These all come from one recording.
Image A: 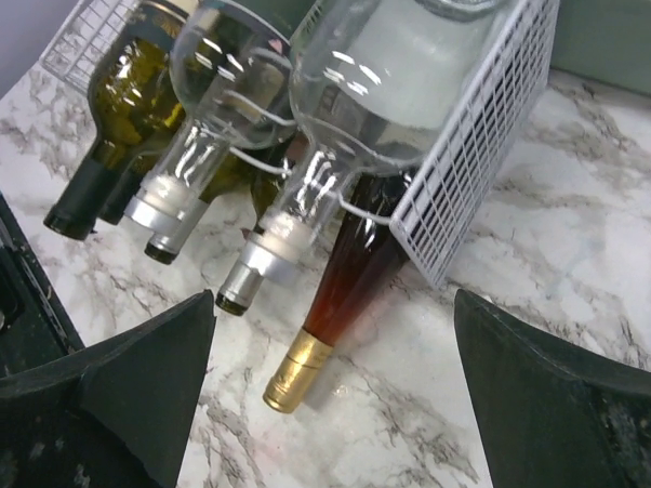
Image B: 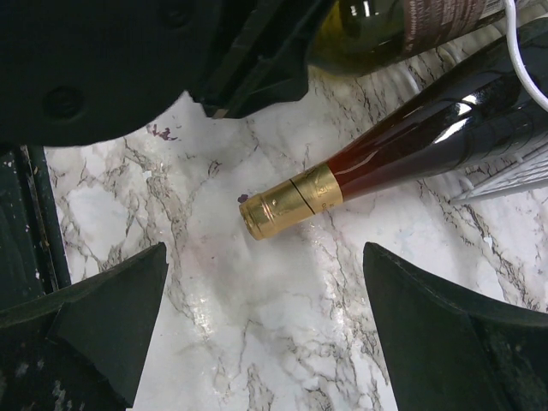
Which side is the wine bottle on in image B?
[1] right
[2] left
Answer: 1
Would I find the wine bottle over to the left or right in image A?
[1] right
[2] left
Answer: 2
